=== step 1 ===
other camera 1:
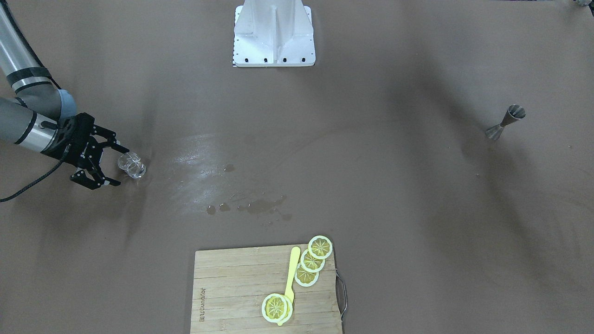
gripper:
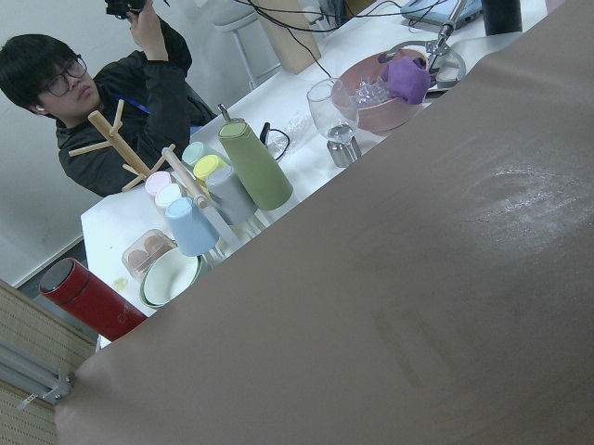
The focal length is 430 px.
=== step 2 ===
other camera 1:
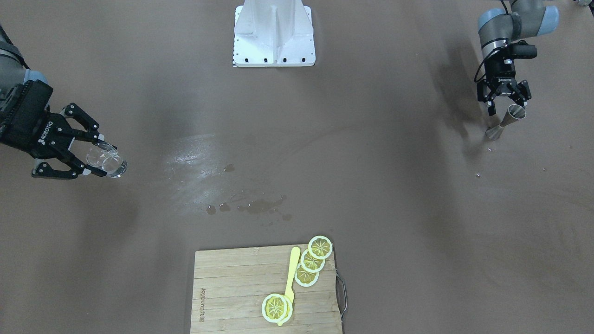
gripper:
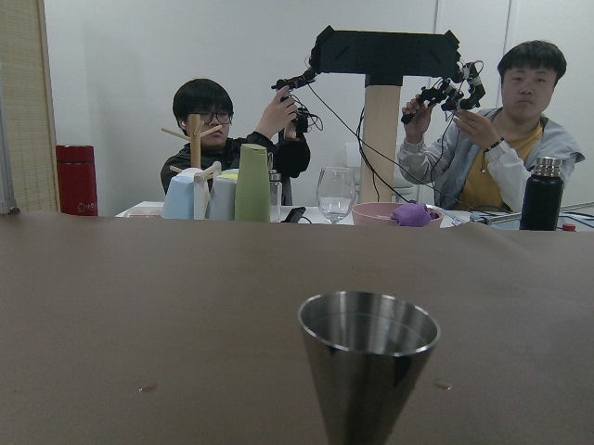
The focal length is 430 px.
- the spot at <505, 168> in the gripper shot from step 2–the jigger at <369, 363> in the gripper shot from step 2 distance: 1429 mm
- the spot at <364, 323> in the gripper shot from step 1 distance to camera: 495 mm
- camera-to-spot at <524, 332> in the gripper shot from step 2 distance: 392 mm
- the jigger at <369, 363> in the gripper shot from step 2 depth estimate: 127 mm
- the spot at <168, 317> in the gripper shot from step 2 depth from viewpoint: 396 mm
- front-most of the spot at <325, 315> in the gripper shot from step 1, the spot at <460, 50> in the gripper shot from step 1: The spot at <325, 315> in the gripper shot from step 1
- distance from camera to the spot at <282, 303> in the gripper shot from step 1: 565 mm
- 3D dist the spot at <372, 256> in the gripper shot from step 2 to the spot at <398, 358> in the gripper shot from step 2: 478 mm
